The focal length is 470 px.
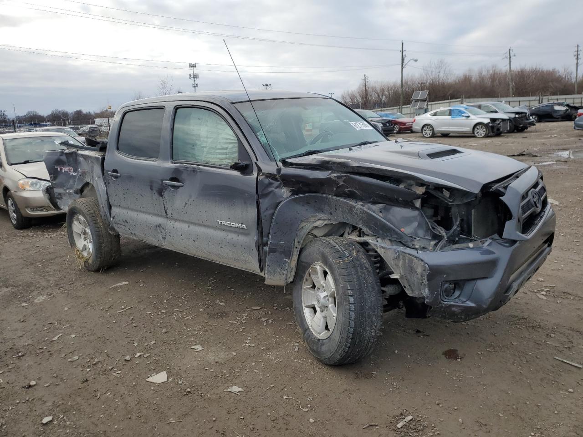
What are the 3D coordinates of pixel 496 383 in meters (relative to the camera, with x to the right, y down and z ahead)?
(1.34, 1.08, 3.03)

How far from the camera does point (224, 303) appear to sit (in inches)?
179

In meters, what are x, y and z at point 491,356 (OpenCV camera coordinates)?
(1.44, 1.00, 3.36)

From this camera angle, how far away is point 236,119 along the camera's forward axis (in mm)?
3818

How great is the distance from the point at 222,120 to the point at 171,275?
228cm

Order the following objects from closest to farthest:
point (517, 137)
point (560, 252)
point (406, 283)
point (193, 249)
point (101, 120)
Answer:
point (406, 283) < point (193, 249) < point (560, 252) < point (517, 137) < point (101, 120)

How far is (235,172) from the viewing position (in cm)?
375

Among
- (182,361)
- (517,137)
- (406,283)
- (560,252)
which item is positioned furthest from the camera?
(517,137)

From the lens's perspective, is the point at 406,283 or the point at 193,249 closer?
the point at 406,283

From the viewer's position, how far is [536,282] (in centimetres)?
458

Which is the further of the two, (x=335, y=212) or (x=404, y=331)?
(x=404, y=331)

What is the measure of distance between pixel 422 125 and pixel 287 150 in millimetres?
19986

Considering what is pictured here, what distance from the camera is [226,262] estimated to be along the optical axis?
4.01 metres

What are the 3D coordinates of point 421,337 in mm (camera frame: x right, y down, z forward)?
(1028, 941, 3678)

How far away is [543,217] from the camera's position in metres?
3.31

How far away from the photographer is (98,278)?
18.1ft

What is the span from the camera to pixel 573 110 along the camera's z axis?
2950 centimetres

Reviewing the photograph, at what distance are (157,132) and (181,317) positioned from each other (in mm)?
1791

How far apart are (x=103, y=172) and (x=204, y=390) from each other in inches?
120

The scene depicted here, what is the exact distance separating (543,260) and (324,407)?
77.6 inches

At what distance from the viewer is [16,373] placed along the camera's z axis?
11.6 feet

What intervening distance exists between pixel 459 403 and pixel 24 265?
568 cm

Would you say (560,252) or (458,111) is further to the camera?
(458,111)
